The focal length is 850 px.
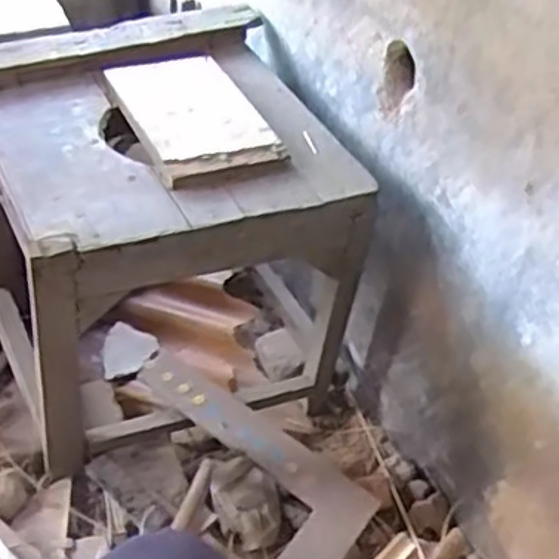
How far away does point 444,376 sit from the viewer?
110.5cm

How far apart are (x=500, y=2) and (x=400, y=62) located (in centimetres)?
19.3

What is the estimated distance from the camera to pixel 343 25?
1078 millimetres

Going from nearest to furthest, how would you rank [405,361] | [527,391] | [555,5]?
[555,5] → [527,391] → [405,361]

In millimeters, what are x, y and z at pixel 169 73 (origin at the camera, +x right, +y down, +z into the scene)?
(-146, -273, 1114)

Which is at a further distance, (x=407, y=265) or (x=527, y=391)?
(x=407, y=265)

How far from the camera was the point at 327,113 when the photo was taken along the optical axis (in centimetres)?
117.3

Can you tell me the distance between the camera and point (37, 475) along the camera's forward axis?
1143 mm

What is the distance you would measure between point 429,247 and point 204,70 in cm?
37.6

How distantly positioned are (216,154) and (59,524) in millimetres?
515

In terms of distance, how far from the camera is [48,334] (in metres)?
0.971

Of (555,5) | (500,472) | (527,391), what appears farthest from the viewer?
(500,472)

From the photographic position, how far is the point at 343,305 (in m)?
1.131

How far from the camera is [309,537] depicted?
1073 mm

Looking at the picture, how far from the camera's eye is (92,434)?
1.150 metres

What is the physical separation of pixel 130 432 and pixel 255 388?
19.0 cm

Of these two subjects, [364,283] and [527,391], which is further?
[364,283]

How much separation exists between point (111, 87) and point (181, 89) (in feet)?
0.313

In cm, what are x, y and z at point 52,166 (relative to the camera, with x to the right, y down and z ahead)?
(-26.8, -13.3, 99.2)

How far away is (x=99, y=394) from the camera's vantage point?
1.248m

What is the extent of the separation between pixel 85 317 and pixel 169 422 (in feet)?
0.886

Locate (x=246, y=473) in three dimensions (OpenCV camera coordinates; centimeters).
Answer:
(-4.6, 27.0, 118.5)

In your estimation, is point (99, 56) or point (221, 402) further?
point (221, 402)
